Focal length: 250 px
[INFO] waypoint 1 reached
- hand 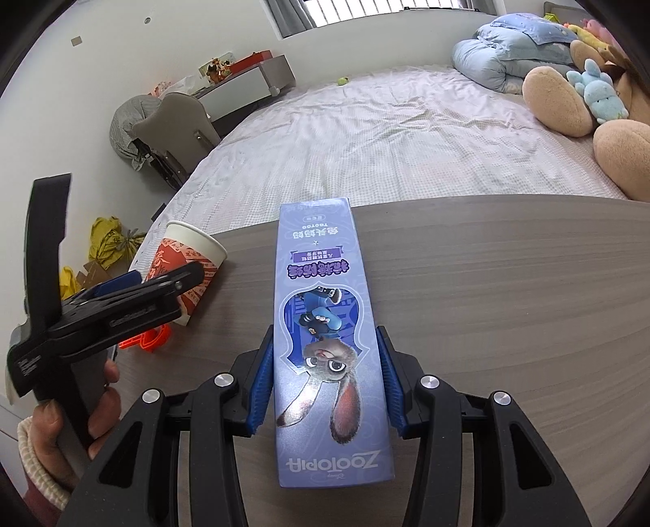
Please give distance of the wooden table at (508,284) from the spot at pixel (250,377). 164 mm
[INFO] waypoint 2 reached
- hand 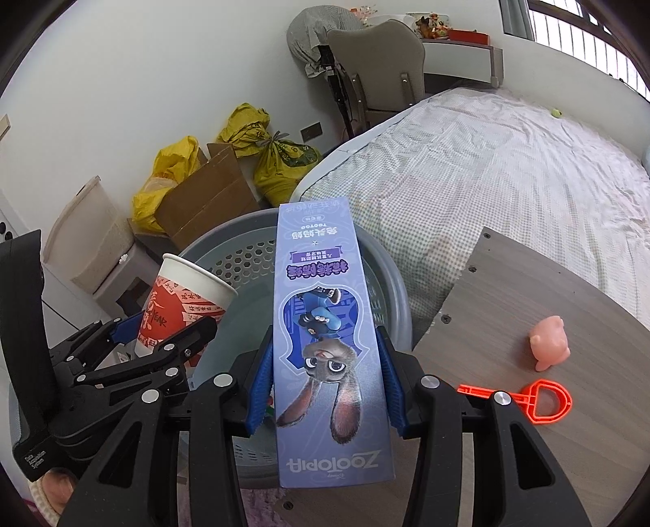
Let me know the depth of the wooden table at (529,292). 165 mm
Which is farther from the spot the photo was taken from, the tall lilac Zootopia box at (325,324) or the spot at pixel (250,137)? the spot at pixel (250,137)
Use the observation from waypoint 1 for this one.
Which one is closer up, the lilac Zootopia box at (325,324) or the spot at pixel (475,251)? the lilac Zootopia box at (325,324)
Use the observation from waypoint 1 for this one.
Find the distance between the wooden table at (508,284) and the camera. 137 mm
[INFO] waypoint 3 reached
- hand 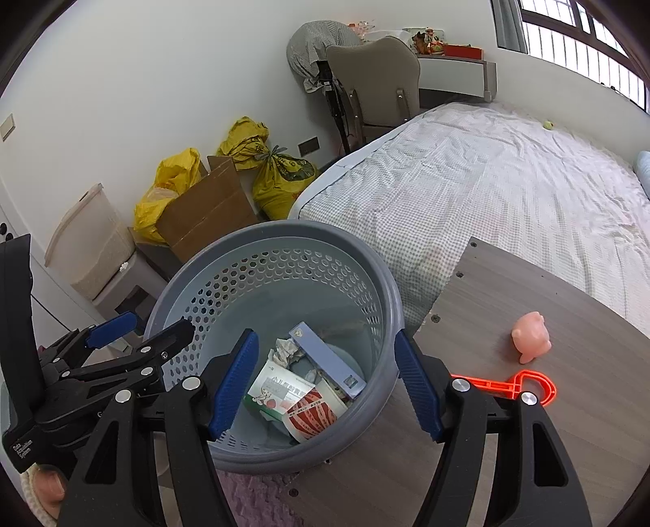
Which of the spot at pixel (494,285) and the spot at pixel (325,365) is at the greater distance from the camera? the spot at pixel (325,365)
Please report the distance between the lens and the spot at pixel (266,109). 1131 mm
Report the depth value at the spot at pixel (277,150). 1132 mm
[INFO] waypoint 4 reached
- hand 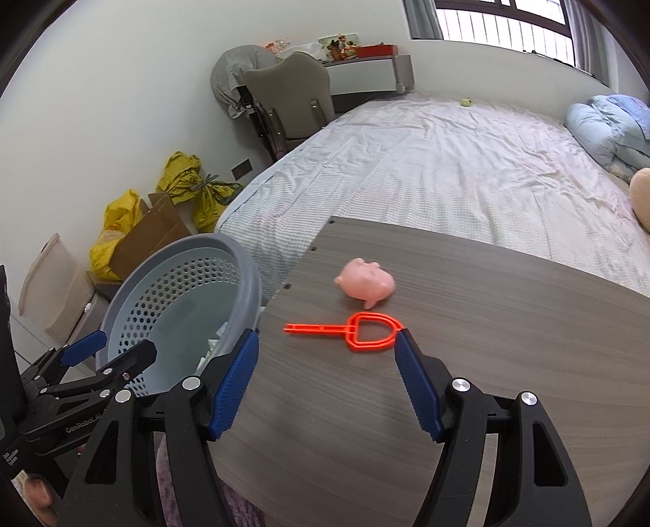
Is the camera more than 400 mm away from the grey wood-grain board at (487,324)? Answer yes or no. no
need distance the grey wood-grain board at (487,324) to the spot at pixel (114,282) 1124 mm
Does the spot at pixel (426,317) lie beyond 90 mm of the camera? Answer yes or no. yes
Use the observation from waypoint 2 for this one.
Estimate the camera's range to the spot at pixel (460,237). 331 mm
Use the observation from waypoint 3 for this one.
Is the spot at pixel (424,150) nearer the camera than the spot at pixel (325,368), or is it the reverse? the spot at pixel (325,368)
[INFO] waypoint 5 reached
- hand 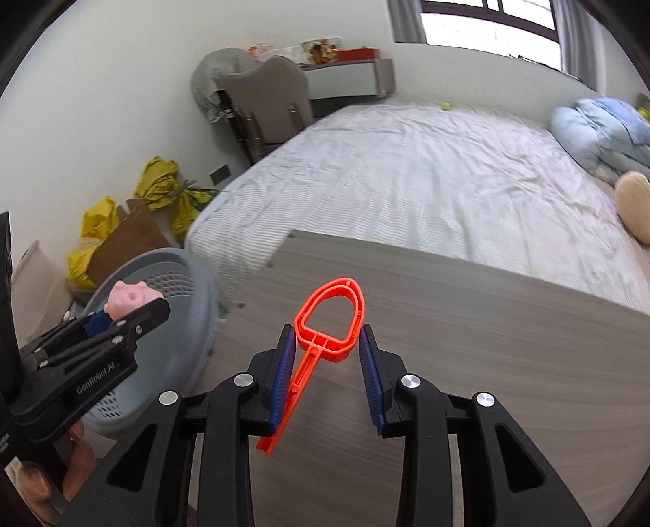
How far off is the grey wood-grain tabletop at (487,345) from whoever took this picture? 168 mm
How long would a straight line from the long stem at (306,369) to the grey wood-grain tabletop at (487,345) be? 152 mm
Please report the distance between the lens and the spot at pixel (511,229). 367 mm
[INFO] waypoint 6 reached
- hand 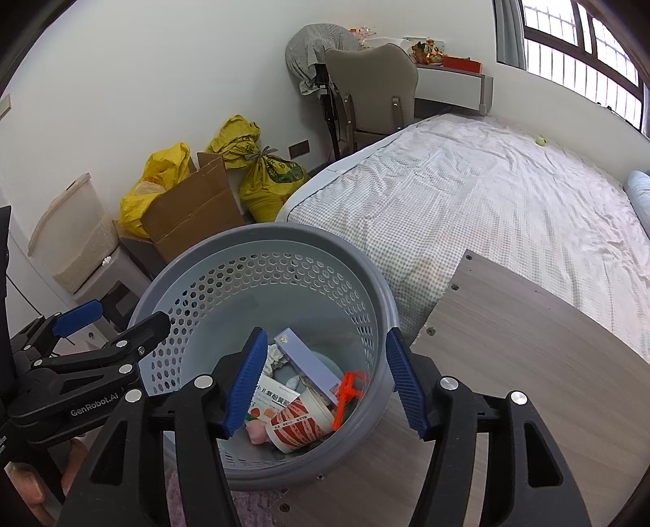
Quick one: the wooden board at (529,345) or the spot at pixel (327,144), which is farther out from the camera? the spot at pixel (327,144)
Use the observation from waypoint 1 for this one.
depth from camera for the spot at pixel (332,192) 415 mm
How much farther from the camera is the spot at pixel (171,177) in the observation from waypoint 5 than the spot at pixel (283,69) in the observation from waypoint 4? 232 mm
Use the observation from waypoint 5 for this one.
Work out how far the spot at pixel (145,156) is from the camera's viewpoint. 964 mm
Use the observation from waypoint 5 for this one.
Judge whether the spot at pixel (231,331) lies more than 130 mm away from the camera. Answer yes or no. yes
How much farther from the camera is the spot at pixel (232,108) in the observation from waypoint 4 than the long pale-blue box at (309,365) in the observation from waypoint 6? 807 mm
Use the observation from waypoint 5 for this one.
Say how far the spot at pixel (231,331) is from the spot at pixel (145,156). 1342 mm
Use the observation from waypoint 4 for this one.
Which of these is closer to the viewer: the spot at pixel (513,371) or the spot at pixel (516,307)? the spot at pixel (513,371)
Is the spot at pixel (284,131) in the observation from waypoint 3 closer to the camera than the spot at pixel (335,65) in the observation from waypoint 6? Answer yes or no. no
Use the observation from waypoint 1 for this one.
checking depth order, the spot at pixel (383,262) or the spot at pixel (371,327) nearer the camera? the spot at pixel (371,327)
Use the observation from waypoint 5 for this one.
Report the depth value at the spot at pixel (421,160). 576 mm
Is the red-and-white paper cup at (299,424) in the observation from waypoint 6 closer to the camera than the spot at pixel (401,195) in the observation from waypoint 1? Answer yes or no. yes
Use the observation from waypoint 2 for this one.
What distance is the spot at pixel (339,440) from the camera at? 77 mm
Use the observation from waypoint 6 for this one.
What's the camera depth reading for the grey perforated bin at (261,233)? 278 mm
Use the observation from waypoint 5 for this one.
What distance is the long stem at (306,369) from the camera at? 113 mm
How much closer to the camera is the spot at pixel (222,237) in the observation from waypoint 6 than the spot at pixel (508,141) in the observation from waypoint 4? 312 mm
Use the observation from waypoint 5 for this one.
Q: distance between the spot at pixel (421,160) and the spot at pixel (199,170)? 1336 mm
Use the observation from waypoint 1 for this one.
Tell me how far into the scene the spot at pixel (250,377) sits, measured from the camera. 80 mm
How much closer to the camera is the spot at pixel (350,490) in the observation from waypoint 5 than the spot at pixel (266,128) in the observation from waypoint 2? 1022 mm
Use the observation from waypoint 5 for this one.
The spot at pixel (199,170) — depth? 1324 mm
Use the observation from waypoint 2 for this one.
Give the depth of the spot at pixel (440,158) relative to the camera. 463 mm
